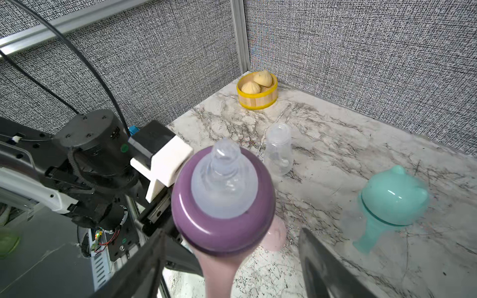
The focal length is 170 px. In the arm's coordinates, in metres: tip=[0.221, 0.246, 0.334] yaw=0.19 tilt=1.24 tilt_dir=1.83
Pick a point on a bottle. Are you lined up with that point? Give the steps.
Bottle: pixel (279, 154)
Spot straight below the gripper: (264, 295)
Offset right in the image ≈ 0.068 m
Offset up in the image ≈ 0.233 m
Image right, in the arm's axes = (cos(yaw), sin(yaw)) = (cos(0.19), sin(0.19)) = (0.982, 0.189)
Image up, in the arm's axes = (-sin(yaw), cos(yaw)) = (-0.189, 0.982)
Move = offset right * image right + offset up * image up = 0.068 * (0.982, 0.189) + 0.233 * (-0.189, 0.982) = (0.023, 0.242) m
Goal = tip + move = (0.221, 0.246) + (0.023, 0.242) = (0.244, 0.488) m
Length of the move = sqrt(0.023^2 + 0.242^2) = 0.243 m
Lined up (within 0.02 m)? 0.243 >= 0.02, so no
